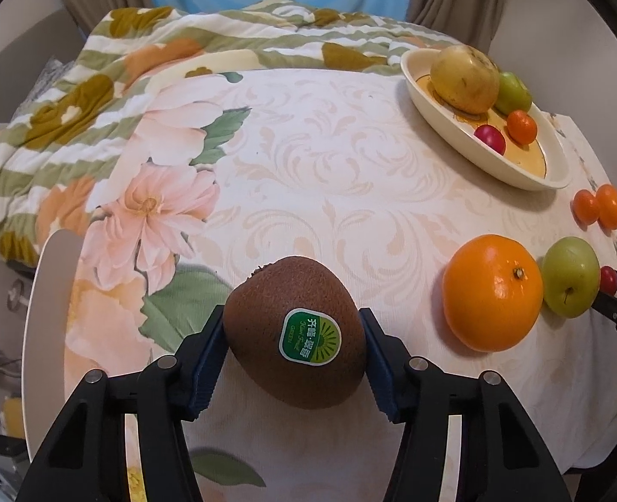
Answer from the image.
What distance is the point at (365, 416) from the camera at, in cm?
10.7 centimetres.
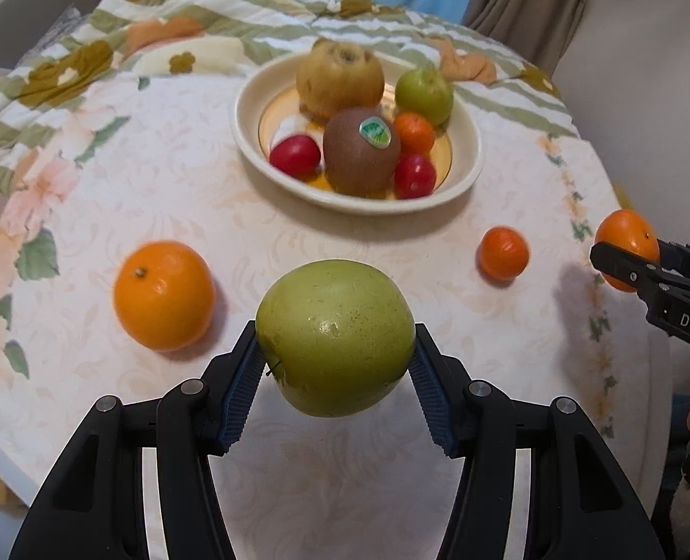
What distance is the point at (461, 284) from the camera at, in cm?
19.8 centimetres.
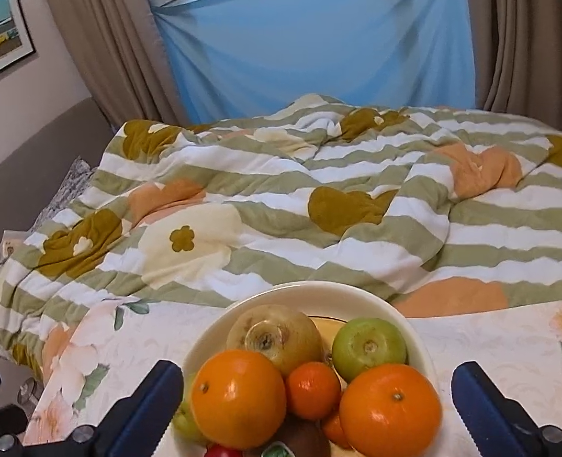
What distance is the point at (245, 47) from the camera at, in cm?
126.9 centimetres.
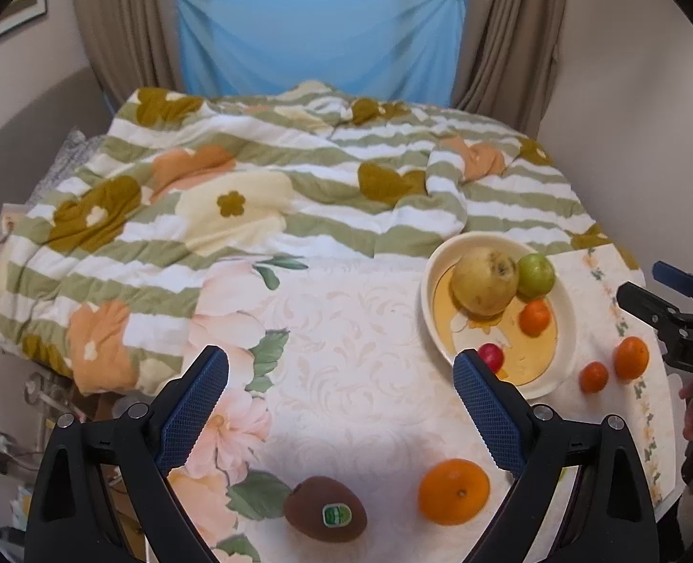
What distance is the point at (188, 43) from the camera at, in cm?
88.5 centimetres.
